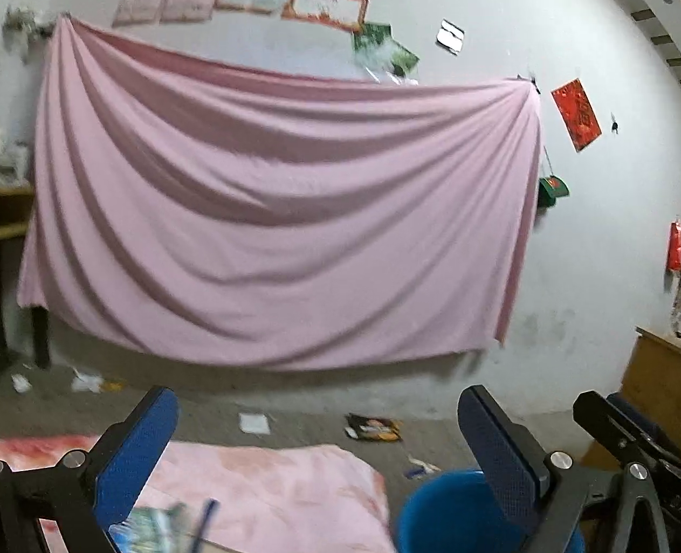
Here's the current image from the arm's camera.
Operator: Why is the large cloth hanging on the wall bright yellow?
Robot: The large cloth hanging on the wall is pink, not yellow.
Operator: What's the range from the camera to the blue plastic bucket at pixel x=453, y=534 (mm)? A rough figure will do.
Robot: 394
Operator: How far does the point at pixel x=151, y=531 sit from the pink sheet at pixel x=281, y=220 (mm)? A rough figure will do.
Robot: 890
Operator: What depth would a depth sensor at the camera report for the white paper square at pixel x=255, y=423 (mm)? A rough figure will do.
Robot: 1044
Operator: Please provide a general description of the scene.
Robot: The photo shows a room with a pale wall, across which a large pink cloth hangs in drooping folds, with papers and small items fixed around it. Below it, scraps and wrappers lie on a grey floor near a pink patterned cloth and a round blue container. Dark gripper fingers with blue pads appear at the lower left and lower right.
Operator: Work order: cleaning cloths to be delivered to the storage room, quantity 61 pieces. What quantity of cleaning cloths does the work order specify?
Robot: 61 pieces
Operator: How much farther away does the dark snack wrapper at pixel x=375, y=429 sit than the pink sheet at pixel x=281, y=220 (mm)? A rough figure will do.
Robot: 200
